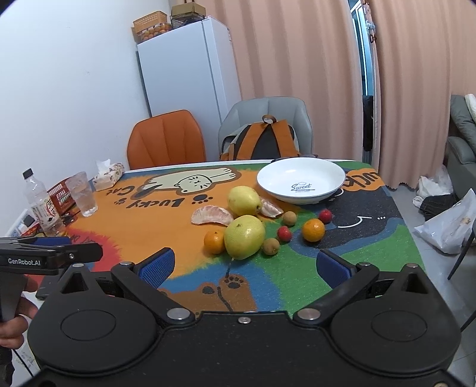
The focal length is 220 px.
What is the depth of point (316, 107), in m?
1.521
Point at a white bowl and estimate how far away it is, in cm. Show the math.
Pixel: (296, 180)
Endpoints: (257, 180), (344, 180)
Span in the image = 344 − 257 = 87 px
Real span ≈ 19.8 cm
Distance from the camera = focal length × real span ÷ span in the image = 220 × 19.8 ÷ 87 = 50.1 cm
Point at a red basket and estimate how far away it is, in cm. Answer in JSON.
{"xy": [60, 195], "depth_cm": 59.4}
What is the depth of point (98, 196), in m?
0.682
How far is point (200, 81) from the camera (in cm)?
117.8
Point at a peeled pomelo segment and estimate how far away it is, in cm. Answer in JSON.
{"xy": [208, 214], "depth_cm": 45.4}
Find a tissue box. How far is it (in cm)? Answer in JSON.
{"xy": [103, 180], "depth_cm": 71.2}
